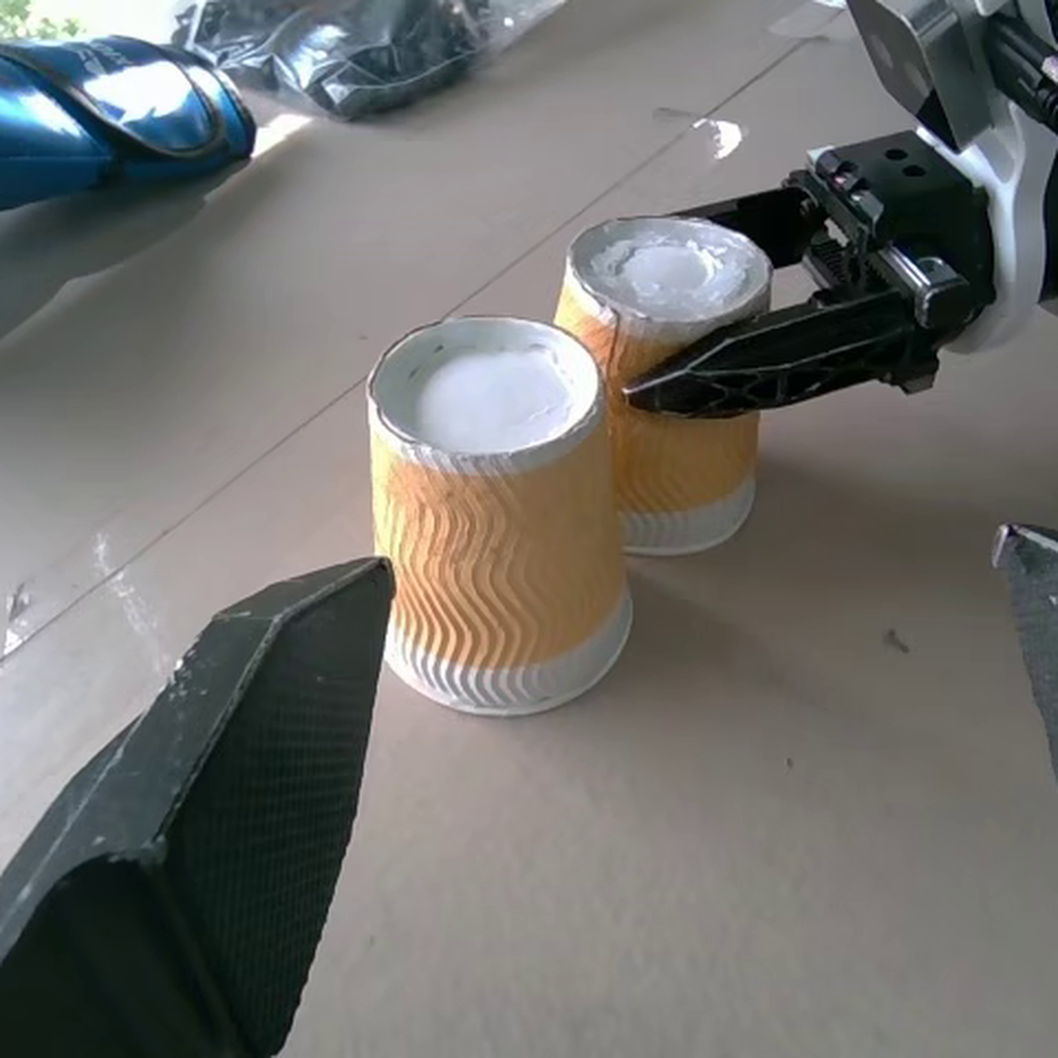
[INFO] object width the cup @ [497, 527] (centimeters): 5.8
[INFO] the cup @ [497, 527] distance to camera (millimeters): 193
